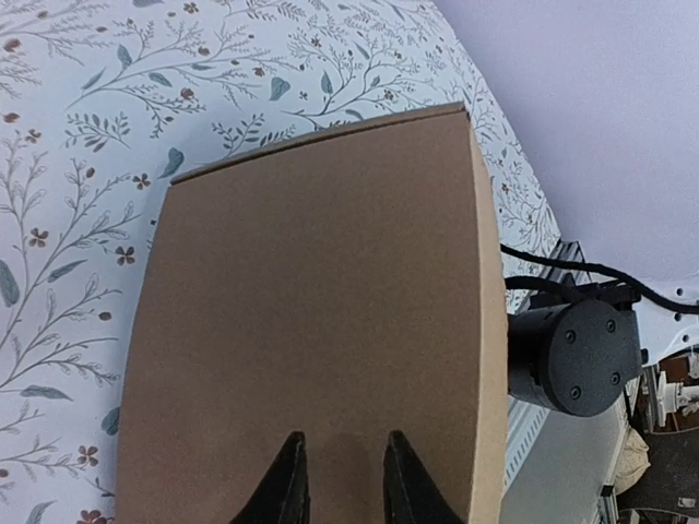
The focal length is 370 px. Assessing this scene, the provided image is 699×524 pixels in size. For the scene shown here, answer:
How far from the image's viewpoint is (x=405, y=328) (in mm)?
114

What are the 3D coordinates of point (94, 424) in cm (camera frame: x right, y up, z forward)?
(-15.5, -10.3, 17.8)

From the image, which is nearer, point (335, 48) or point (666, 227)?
point (335, 48)

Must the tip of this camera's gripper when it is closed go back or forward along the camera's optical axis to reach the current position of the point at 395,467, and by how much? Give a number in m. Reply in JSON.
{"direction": "back", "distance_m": 0.017}

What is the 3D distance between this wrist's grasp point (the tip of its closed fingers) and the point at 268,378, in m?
0.047

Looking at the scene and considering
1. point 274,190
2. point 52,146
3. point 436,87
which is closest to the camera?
point 274,190

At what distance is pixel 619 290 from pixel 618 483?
1.785m

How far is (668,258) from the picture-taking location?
1.767 ft

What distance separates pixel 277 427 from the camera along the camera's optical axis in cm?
11.9

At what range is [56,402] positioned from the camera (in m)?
0.167

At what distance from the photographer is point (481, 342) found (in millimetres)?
101

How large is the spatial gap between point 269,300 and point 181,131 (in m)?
0.188

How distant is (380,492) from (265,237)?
10.9 centimetres

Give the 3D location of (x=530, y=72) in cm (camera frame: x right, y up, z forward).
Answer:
(34.2, 34.2, 57.7)

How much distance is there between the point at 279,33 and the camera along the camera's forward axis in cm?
33.9

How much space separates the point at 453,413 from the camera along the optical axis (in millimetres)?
96

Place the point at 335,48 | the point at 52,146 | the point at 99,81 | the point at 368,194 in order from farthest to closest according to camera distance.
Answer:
the point at 335,48 → the point at 99,81 → the point at 52,146 → the point at 368,194

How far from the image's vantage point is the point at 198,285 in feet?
0.543

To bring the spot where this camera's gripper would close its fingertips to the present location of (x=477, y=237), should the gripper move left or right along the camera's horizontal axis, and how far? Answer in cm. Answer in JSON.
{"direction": "right", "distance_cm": 4.2}

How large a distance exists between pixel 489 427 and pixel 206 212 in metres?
0.163

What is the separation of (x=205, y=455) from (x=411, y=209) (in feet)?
0.411

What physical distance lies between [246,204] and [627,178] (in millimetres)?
685

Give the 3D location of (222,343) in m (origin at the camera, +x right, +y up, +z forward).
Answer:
(-0.051, -0.036, 0.145)

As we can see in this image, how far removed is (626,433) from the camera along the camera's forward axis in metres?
0.709

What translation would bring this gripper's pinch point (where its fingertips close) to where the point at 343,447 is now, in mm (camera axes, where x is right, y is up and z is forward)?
(-1, -7, 13)

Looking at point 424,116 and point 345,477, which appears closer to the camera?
point 345,477

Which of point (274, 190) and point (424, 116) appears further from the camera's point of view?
point (274, 190)
